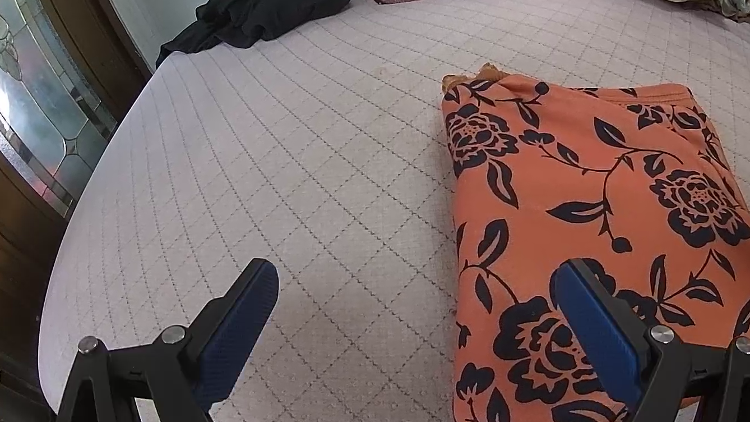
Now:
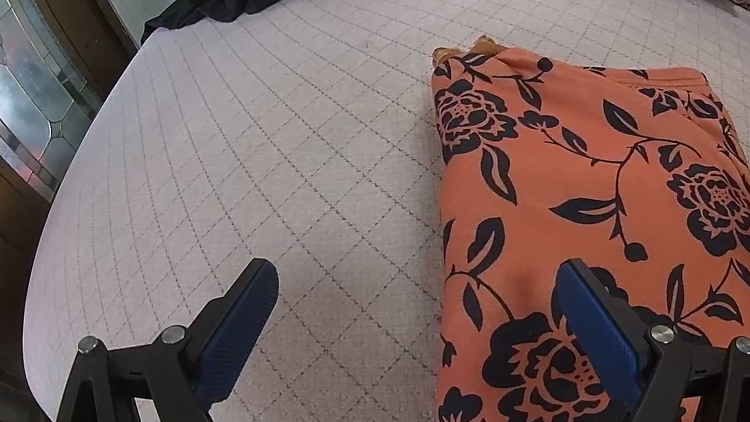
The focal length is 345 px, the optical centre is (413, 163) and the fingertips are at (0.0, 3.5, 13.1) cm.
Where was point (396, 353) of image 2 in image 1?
[417, 343]
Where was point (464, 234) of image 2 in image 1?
[475, 234]
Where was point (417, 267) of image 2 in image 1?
[433, 269]
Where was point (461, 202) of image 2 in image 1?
[471, 208]
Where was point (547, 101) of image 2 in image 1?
[544, 120]
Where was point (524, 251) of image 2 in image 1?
[526, 245]
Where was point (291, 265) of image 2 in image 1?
[320, 270]
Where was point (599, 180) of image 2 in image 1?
[589, 187]
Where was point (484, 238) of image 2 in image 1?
[491, 236]
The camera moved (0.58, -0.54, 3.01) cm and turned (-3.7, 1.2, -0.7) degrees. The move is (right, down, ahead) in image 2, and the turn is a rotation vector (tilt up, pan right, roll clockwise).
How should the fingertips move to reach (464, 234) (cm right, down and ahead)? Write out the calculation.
Match in image 1: (475, 234)
Lens distortion: small
Corrected for the turn = (475, 234) rotated by (3.7, -1.2, 0.7) degrees = (466, 212)
Shift in y = 212 - 234 = -22 px
Pixels from centre = 212 - 163 = 49 px
Depth = (focal length * move down - pixels from centre * move ahead) / shift = (345 * (-0.54) - 49 * 3.01) / (-22) = (-186.3 - 147.49) / (-22) = -333.79 / (-22) = 15.2 cm
Right of the camera = (x - centre x) * depth / focal length = (464 - 413) * 15.2 / 345 = 2.2 cm
Down from the camera = (y - centre y) * depth / focal length = (234 - 163) * 15.2 / 345 = 3.1 cm
Offset = (right, down, depth) - fingertips = (2.2, 3.1, 15.2) - (0.0, 3.5, 13.1) = (2.2, -0.4, 2.1) cm
Between the fingers? no
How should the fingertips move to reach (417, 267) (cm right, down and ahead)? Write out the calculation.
Match in image 1: (433, 269)
Lens distortion: small
Corrected for the turn = (433, 269) rotated by (3.7, -1.2, 0.7) degrees = (424, 245)
Shift in y = 245 - 267 = -22 px
Pixels from centre = 245 - 163 = 82 px
Depth = (focal length * move down - pixels from centre * move ahead) / shift = (345 * (-0.54) - 82 * 3.01) / (-22) = (-186.3 - 246.82) / (-22) = -433.12 / (-22) = 19.7 cm
Right of the camera ~ 0.2 cm
Down from the camera ~ 6.1 cm
Offset = (right, down, depth) - fingertips = (0.2, 6.1, 19.7) - (0.0, 3.5, 13.1) = (0.2, 2.6, 6.6) cm
Between the fingers? no
